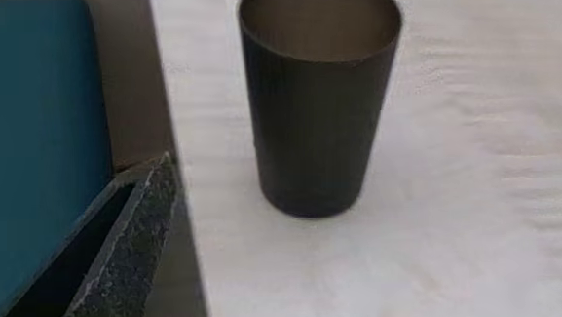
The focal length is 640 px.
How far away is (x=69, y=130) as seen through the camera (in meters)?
0.832

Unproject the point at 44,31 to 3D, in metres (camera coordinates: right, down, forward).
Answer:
(-0.338, -0.182, 0.983)

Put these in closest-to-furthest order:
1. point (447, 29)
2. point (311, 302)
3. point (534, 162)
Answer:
point (311, 302) → point (534, 162) → point (447, 29)

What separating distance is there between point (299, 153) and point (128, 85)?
1.026 meters

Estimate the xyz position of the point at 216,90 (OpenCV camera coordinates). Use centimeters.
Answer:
(-4.0, -4.5, 43.4)

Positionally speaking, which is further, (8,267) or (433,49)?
(8,267)

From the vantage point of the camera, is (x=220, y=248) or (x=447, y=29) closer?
(x=220, y=248)

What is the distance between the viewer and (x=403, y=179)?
377 mm

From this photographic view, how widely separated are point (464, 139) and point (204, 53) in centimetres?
19.1

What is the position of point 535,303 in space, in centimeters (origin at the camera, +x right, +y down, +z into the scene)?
(13.2, 7.5, 31.3)

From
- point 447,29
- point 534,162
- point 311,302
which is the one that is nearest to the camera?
point 311,302

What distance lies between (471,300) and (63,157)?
1.971ft

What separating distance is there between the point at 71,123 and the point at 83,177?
101mm

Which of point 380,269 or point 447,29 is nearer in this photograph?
point 380,269

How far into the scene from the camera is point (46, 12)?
1018 millimetres

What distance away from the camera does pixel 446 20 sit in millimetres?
503

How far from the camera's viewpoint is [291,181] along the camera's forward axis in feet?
1.092

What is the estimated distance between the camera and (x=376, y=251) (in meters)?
0.338

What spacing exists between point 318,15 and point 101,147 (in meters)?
0.569

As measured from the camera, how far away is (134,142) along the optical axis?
1.392 metres

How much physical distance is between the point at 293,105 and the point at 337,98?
0.067ft

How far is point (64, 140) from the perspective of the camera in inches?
32.10

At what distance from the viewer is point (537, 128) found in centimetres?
41.3
